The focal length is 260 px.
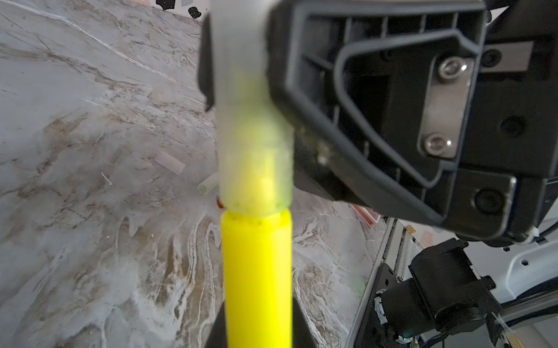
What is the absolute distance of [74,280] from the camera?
203 mm

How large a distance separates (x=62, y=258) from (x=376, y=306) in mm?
401

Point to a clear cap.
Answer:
[251,115]

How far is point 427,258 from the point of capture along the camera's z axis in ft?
1.193

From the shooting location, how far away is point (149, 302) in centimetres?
22.9

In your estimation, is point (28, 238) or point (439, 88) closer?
point (439, 88)

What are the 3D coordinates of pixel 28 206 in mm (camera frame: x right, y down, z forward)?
(-212, 25, 211)

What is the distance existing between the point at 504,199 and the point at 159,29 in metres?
0.627

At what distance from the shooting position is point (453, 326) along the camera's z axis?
1.078 feet

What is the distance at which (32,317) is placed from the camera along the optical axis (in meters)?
0.177

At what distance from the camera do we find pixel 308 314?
13.21 inches

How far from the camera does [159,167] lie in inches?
12.68

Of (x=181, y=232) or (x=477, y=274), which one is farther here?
(x=477, y=274)

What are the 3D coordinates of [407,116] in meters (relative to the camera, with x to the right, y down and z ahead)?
(0.040, -0.017, 0.083)

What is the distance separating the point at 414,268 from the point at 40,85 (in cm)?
51.4

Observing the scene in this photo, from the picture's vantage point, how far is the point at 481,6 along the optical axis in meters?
0.076

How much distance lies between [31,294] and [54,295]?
1.3cm
